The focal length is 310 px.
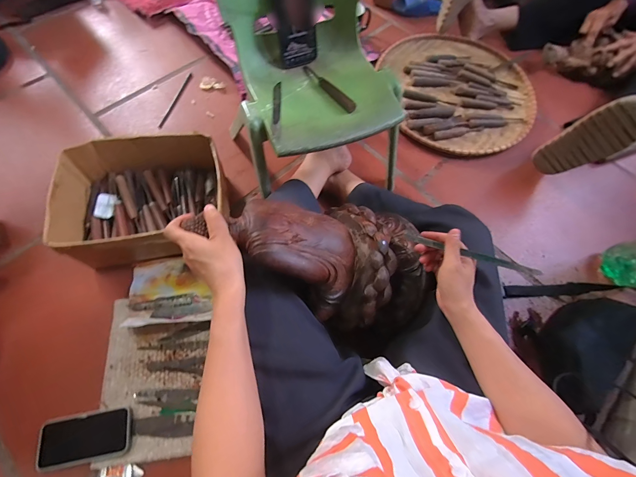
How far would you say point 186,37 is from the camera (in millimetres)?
968

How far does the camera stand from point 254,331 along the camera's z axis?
0.424 m

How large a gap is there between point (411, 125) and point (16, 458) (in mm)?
1121

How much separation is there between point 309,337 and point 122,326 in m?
0.427

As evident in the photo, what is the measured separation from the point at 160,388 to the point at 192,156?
1.640 feet

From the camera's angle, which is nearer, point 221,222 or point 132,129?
point 221,222

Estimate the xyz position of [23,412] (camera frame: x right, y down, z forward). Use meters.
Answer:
(-0.553, 0.326, 0.577)

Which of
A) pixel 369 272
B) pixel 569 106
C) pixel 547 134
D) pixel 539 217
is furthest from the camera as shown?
pixel 569 106

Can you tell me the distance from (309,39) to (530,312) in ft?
2.506

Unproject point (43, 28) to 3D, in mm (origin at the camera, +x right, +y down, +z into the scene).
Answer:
(-880, -672, 983)

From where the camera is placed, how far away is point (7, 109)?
85.6cm

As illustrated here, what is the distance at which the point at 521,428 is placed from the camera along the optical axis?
1.192 ft

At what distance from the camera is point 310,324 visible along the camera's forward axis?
473 millimetres

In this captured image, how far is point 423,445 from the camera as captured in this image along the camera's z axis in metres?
0.286

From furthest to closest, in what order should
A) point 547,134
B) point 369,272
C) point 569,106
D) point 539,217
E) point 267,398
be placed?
point 569,106 → point 547,134 → point 539,217 → point 369,272 → point 267,398

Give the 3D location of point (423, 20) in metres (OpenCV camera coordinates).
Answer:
(0.375, -0.774, 1.089)

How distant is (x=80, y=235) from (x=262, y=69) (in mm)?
516

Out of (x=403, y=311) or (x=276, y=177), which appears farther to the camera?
(x=276, y=177)

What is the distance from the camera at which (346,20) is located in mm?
622

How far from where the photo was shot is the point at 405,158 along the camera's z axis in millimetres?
851

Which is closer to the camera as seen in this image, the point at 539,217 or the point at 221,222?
the point at 221,222

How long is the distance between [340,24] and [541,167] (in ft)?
2.096

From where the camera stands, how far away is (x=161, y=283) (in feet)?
2.242
